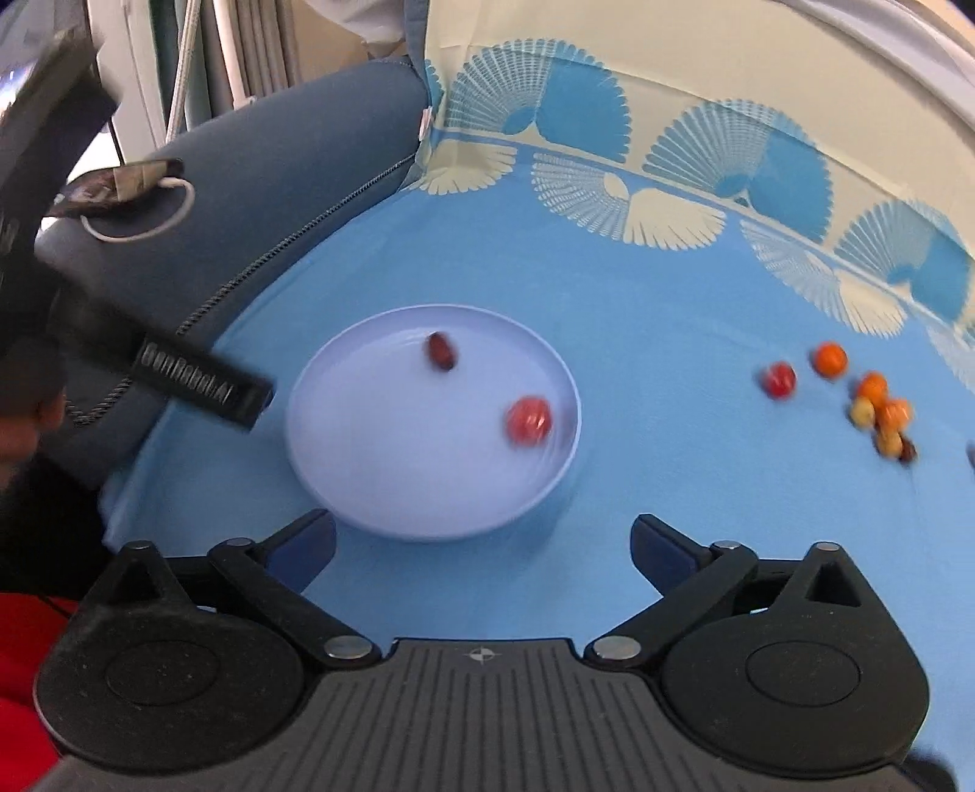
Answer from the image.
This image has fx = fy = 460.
If the arm adds an item to the right end of the row formed by the orange near [830, 361] and the dark red date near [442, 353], which one does it go next to, the dark red date or the orange near [830, 361]? the orange
If this photo were flipped left to right, would the orange near [830, 361] appear to the right or left of the dark red date? left
